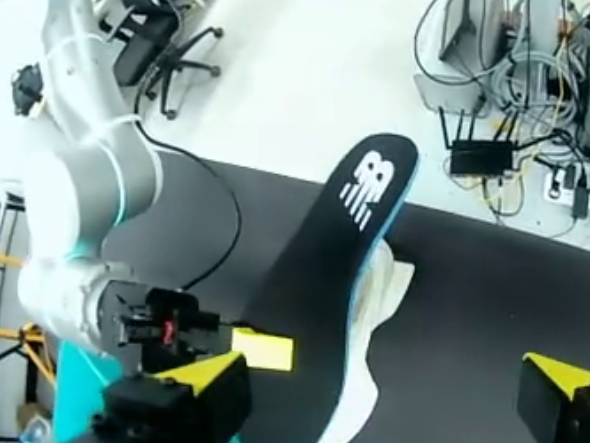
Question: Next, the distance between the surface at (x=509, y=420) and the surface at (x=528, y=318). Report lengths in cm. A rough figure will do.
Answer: approx 13 centimetres

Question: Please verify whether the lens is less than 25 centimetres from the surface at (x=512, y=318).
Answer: no

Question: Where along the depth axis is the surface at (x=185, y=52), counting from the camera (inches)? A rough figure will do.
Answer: Somewhere near 89 inches.

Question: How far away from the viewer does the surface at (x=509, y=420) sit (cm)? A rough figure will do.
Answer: Around 33 centimetres.

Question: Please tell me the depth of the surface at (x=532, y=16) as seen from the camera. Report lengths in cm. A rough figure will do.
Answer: The camera is 69 centimetres from the surface at (x=532, y=16).

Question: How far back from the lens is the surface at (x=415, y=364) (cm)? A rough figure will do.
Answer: 41 centimetres, roughly.

